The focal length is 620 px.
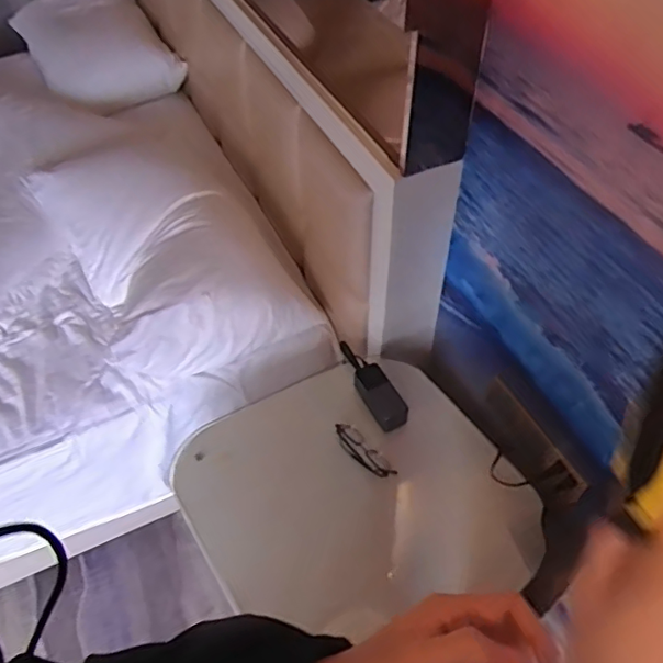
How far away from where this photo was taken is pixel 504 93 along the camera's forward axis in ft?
2.799

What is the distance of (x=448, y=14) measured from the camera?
81.9cm

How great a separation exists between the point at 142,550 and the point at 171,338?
61.8 centimetres

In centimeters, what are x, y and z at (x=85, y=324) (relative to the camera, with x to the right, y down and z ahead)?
(-56.4, -1.6, 142.0)

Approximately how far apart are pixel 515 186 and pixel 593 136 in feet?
0.635

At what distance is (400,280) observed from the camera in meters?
1.167

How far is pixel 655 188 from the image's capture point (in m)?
0.675

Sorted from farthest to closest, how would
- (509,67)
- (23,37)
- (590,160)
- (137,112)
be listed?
(23,37) > (137,112) > (509,67) > (590,160)

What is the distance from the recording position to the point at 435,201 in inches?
40.86

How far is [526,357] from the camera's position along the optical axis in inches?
41.24

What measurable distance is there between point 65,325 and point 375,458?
0.778m

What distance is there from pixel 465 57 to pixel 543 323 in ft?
1.351

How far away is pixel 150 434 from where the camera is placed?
4.257ft

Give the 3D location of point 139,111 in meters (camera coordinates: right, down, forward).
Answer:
(-0.585, -0.672, 1.896)

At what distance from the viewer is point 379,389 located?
1.154 meters

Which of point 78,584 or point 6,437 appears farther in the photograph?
point 78,584

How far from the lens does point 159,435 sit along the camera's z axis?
130.7 centimetres

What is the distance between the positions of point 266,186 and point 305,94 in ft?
1.020

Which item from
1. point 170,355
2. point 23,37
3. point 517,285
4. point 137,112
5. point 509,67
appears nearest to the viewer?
point 509,67

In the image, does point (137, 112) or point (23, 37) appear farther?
point (23, 37)

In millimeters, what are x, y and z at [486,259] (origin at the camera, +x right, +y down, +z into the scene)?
(255, -118, 1019)

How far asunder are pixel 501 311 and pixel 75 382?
0.873 metres

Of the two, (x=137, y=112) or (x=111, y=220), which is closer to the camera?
(x=111, y=220)
